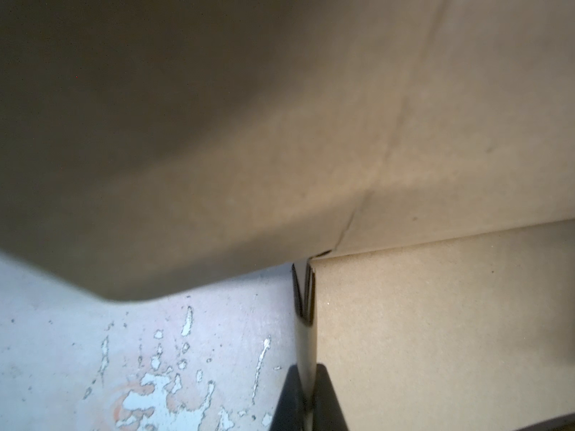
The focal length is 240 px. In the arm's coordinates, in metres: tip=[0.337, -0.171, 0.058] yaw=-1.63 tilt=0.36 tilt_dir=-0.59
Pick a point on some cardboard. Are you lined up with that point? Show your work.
Cardboard: pixel (488, 331)
Where the gripper would land: (292, 311)
Gap right in the picture ≈ 0.123 m
Gap up in the picture ≈ -0.020 m
Picture right, in the arm's axes = (cos(yaw), sin(yaw)) = (cos(-1.63), sin(-1.63)) = (-0.059, -0.998)
Picture up, in the arm's axes = (-sin(yaw), cos(yaw)) = (0.998, -0.059)
Move = gap right × picture right + gap up × picture up = 0.123 × (-0.059, -0.998) + (-0.020) × (0.998, -0.059) = (-0.027, -0.122) m
Goal = tip + move = (0.337, -0.171) + (-0.027, -0.122) = (0.310, -0.293) m
Distance to move = √((-0.027)² + (-0.122)²) = 0.125 m
Lined up (within 0.02 m)? 0.125 ≥ 0.02, so no
